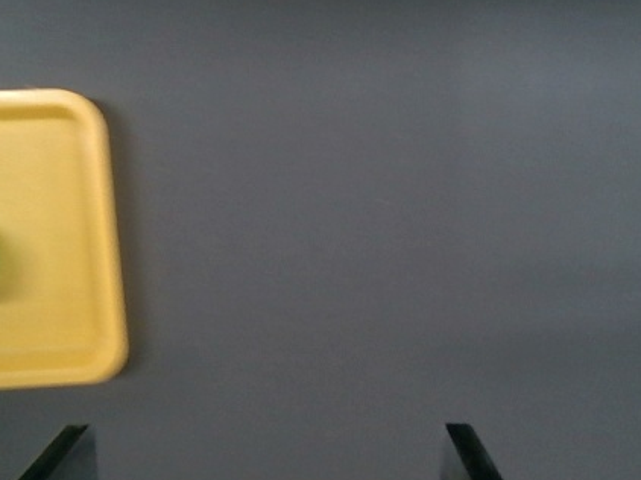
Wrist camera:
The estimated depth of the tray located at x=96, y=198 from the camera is 0.511 m.
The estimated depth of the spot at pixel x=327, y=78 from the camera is 0.540 m.
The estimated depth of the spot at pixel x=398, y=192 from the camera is 0.567 m.
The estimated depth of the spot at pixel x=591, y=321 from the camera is 0.617 m.
